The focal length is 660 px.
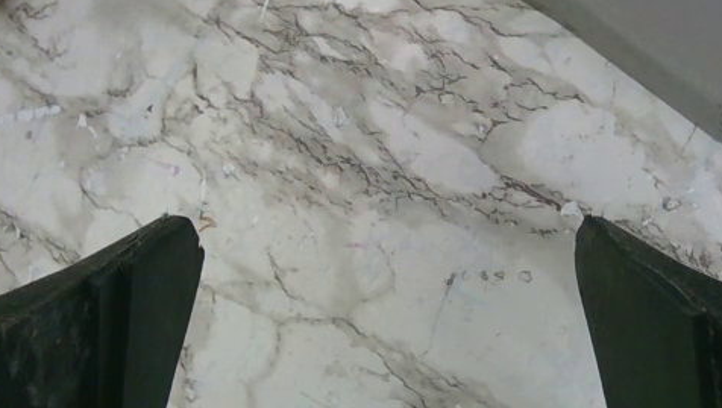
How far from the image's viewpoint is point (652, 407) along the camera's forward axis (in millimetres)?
103

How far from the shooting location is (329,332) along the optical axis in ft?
1.105

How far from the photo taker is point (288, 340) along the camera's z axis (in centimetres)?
34.4

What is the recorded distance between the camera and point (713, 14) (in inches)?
10.46

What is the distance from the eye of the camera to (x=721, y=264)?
277 millimetres

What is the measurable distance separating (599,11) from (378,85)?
0.370ft

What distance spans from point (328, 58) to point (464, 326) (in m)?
0.151

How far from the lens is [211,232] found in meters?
0.360

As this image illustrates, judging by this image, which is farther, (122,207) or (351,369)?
(122,207)

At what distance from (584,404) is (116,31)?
1.052 ft

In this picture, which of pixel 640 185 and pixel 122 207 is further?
pixel 122 207

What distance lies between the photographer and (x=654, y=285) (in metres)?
0.099

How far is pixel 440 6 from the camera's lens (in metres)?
0.321

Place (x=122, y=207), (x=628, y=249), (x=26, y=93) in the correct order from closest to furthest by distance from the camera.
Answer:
(x=628, y=249), (x=122, y=207), (x=26, y=93)

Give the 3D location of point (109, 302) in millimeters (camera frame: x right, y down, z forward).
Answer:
(-41, 16, 111)

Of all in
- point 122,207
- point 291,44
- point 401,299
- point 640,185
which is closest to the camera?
point 640,185

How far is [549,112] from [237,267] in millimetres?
179

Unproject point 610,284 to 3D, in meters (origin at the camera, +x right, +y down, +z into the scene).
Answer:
(0.047, 0.015, 0.122)

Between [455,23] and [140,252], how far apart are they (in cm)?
23.5

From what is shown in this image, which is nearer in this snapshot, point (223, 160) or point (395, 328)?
point (395, 328)

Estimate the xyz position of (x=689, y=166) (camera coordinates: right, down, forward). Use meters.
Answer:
(0.146, -0.017, 0.282)

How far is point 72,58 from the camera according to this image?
395 mm

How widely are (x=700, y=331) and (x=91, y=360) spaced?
0.089m
